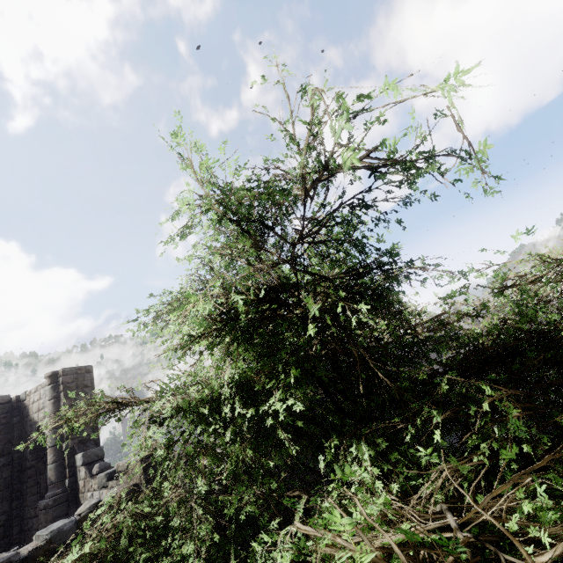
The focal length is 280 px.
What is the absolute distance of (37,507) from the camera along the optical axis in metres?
12.2

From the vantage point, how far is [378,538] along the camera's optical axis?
2264 mm

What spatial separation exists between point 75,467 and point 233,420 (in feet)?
39.5

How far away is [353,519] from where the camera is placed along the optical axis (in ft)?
3.35

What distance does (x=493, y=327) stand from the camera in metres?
4.35

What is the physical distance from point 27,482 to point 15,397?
4.08 metres

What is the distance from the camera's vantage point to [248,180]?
7.38 feet

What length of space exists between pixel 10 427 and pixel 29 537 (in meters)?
4.96

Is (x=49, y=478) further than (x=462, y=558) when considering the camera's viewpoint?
Yes

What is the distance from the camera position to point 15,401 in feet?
46.8

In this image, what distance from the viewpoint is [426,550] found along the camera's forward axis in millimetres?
1462

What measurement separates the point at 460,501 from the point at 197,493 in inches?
192

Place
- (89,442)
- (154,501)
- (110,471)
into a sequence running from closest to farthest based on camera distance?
(154,501), (110,471), (89,442)

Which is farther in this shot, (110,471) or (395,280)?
(110,471)

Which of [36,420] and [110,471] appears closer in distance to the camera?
[110,471]

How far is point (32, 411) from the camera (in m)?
13.7

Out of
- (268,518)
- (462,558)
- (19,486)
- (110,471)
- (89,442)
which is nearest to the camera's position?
(462,558)

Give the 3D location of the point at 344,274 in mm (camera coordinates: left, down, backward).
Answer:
(-706, -74, -3160)

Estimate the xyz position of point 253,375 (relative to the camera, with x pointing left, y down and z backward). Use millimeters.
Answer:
(410, 1387, -4168)

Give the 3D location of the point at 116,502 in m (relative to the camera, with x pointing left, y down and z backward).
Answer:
(3.59, 4.81, -6.12)

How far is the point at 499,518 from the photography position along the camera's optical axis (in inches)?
86.1

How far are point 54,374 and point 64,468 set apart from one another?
3.81m

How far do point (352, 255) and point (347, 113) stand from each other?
1.88 meters
